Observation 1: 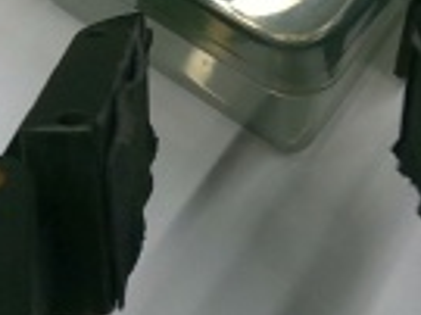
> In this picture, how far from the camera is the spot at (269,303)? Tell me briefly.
Roughly 4.5 inches from the viewpoint.
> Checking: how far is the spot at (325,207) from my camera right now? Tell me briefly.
I'd estimate 4.7 inches.
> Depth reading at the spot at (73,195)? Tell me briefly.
Around 2.8 inches.
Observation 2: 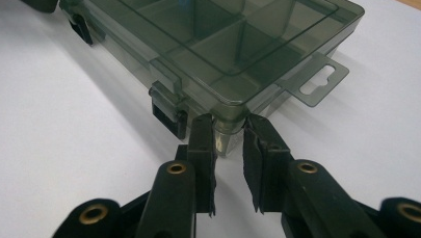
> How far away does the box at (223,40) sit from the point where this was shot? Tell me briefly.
The box at (223,40) sits about 4.9 inches away.
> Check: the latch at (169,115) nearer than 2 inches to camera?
no
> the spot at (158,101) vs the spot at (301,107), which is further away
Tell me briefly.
The spot at (301,107), I'd say.
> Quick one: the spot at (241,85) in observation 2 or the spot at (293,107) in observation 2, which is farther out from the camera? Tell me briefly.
My answer is the spot at (293,107) in observation 2.
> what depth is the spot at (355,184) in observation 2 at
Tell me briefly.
Around 5.1 inches.
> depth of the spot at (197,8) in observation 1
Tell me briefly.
Estimated at 3.3 inches.
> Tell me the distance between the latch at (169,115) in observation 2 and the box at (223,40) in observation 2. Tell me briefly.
It's about 2.0 inches.
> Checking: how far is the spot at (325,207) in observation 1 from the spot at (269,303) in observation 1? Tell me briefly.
I get 0.8 inches.
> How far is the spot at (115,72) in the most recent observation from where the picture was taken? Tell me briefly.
Estimated at 6.6 inches.
